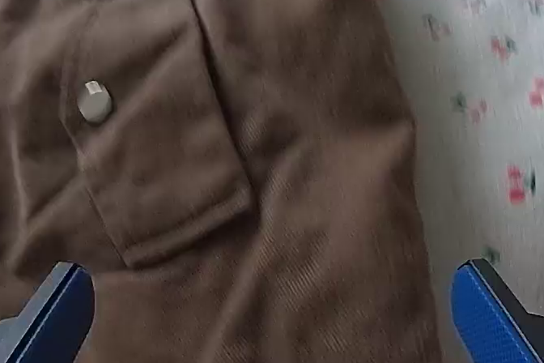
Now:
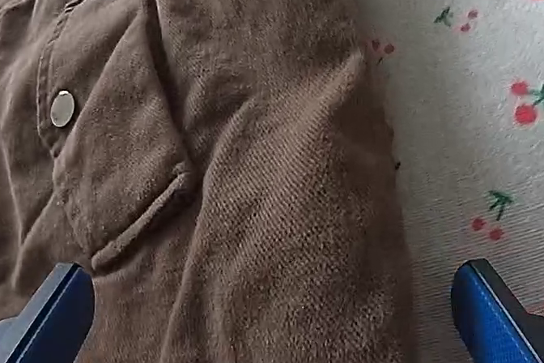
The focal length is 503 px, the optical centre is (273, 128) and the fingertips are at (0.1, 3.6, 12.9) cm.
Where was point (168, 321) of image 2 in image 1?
[220, 323]
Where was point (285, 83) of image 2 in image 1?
[338, 132]
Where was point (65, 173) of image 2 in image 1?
[98, 168]
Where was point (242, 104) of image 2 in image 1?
[296, 142]
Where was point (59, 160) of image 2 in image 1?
[87, 152]
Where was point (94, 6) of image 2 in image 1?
[130, 6]
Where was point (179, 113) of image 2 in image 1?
[236, 137]
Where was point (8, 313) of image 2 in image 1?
[8, 302]
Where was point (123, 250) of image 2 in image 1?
[167, 254]
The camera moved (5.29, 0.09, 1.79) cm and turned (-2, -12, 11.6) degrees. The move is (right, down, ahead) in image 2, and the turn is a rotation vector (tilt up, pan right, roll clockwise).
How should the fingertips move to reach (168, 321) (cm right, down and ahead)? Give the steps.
In image 1: (220, 323)
Lens distortion: large, but it has little effect on this depth
Without the rotation = (220, 323) rotated by (2, 12, -11.6) degrees = (363, 301)
Shift in x = 363 - 168 = 195 px
Pixels from centre = 363 - 273 = 90 px
Depth = (focal length * move right - pixels from centre * move ahead) / shift = (503 * 5.29 - 90 * 1.79) / 195 = (2660.87 - 161.1) / 195 = 2499.77 / 195 = 12.8 cm
Right of the camera ≈ -2.9 cm
Down from the camera ≈ 5.3 cm
Offset = (right, down, depth) - fingertips = (-2.9, 5.3, 12.8) - (0.1, 3.6, 12.9) = (-3.0, 1.7, -0.1) cm
Would the fingertips close on that exact spot? maybe
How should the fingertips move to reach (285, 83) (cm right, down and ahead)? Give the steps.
In image 1: (338, 132)
Lens distortion: small
Without the rotation = (338, 132) rotated by (2, 12, -11.6) degrees = (447, 89)
Shift in x = 447 - 285 = 162 px
Pixels from centre = 447 - 273 = 174 px
Depth = (focal length * move right - pixels from centre * move ahead) / shift = (503 * 5.29 - 174 * 1.79) / 162 = (2660.87 - 311.46) / 162 = 2349.41 / 162 = 14.5 cm
Right of the camera = (x - centre x) * depth / focal length = (285 - 273) * 14.5 / 503 = 0.3 cm
Down from the camera = (y - centre y) * depth / focal length = (83 - 128) * 14.5 / 503 = -1.3 cm
Offset = (right, down, depth) - fingertips = (0.3, -1.3, 14.5) - (0.1, 3.6, 12.9) = (0.2, -4.9, 1.6) cm
Would the fingertips close on that exact spot? no
